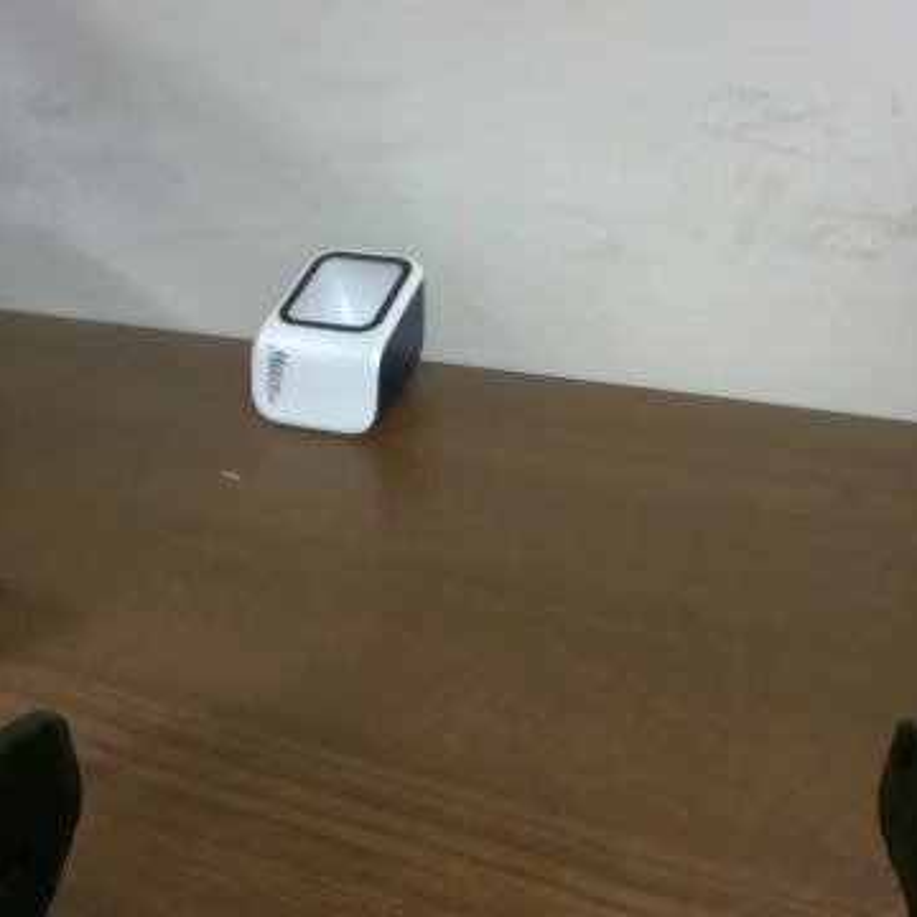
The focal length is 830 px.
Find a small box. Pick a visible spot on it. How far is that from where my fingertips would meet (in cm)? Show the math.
Where the fingertips would meet: pixel (474, 759), depth ≈ 9.5 cm
Small box: pixel (340, 340), depth ≈ 53.0 cm
Forward = object depth - fingertip depth = 53.0 - 9.5 = 43.5 cm
Right of the fingertips ≈ -8.7 cm
Down from the fingertips ≈ -10.9 cm
Total distance = √(forward² + right² + down²) = √(43.5² + (-8.7)² + (-10.9)²) = 45.7 cm
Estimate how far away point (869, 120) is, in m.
0.501
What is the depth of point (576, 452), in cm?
53.4
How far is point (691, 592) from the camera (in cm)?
40.7
